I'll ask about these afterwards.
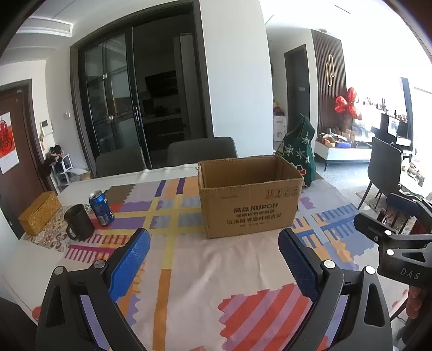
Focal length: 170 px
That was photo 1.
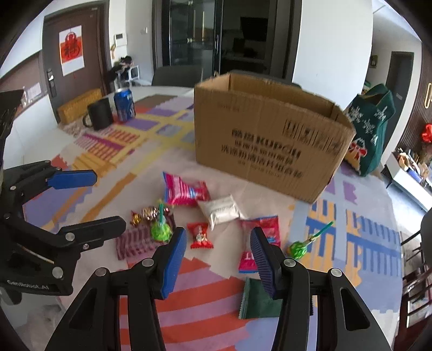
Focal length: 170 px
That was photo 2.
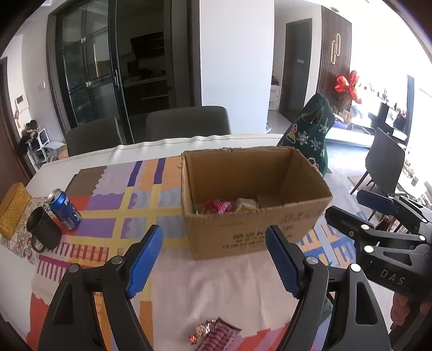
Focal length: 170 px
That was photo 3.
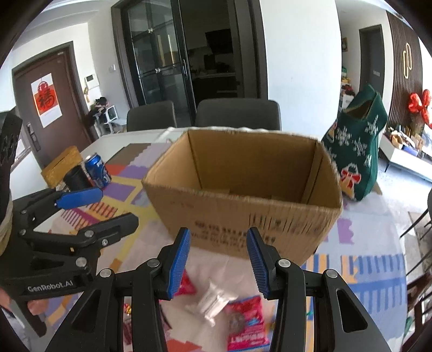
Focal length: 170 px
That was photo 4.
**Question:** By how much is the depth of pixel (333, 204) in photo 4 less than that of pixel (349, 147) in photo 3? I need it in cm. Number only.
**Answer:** 201.0

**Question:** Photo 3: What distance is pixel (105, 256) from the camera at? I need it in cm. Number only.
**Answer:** 28.0

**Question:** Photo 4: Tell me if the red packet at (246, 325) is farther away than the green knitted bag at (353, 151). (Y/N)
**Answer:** N

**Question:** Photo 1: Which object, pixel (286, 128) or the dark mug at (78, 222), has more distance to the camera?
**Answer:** pixel (286, 128)

